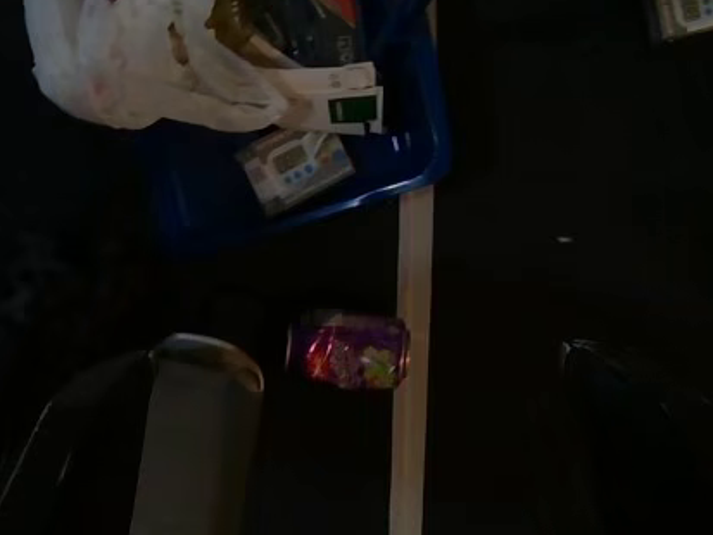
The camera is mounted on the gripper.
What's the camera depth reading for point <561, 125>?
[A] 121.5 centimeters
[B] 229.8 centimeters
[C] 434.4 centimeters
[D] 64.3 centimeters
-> D
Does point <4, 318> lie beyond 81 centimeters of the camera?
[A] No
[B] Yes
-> A
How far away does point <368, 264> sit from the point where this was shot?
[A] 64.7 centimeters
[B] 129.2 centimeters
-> A
